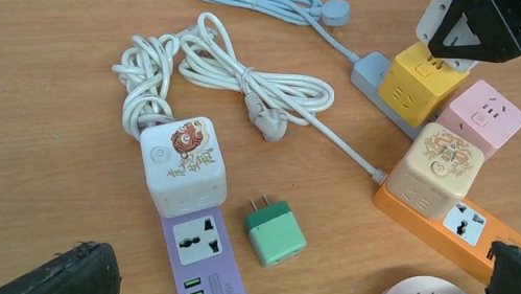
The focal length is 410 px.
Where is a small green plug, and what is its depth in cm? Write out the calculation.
Location: (276, 235)
Endpoints: (262, 208), (287, 258)
Apparent span = √((287 − 262)² + (258 − 208)²) = 56 px
Physical span ≈ 4.7 cm
Depth = focal length × physical span ÷ apparent span = 410 × 4.7 ÷ 56 = 34.4 cm
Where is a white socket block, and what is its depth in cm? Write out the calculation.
Location: (183, 162)
Endpoints: (173, 122), (195, 211)
Apparent span = √((195 − 173)² + (211 − 122)²) = 92 px
Physical span ≈ 7.3 cm
Depth = focal length × physical span ÷ apparent span = 410 × 7.3 ÷ 92 = 32.5 cm
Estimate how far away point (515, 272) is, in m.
0.08
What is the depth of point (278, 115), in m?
0.41
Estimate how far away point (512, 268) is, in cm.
8.2
